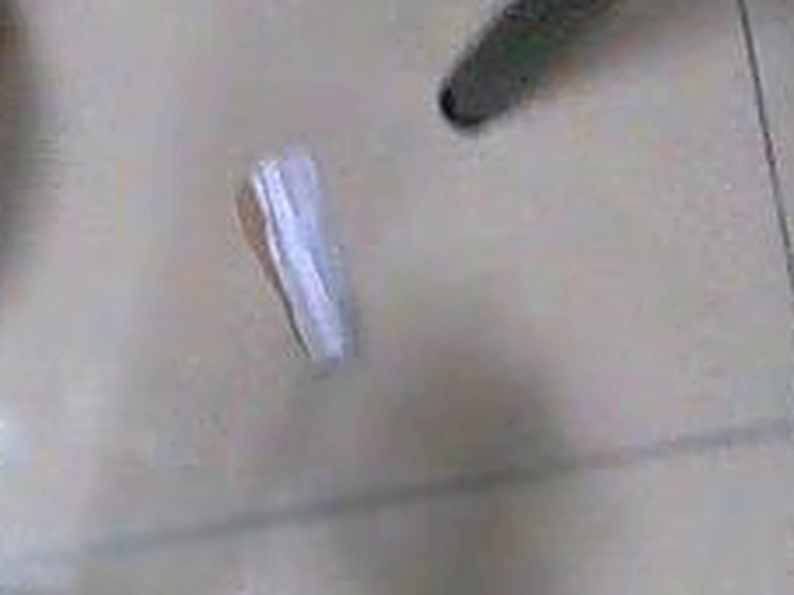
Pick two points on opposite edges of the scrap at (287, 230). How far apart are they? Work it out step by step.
Real size ≈ 9.1 cm
Edges: (269, 160), (321, 360)
Apparent size = sqrt((321 - 269)^2 + (360 - 160)^2) = 207 px
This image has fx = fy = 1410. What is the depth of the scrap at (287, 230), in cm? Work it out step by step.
Distance from the camera = focal length * real size / apparent size = 1410 * 9.1 / 207 = 62.0 cm
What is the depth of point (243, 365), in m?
0.629
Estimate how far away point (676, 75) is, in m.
0.664
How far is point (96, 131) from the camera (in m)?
0.628
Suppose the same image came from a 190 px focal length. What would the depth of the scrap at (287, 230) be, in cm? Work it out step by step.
Distance from the camera = focal length * real size / apparent size = 190 * 9.1 / 207 = 8.4 cm
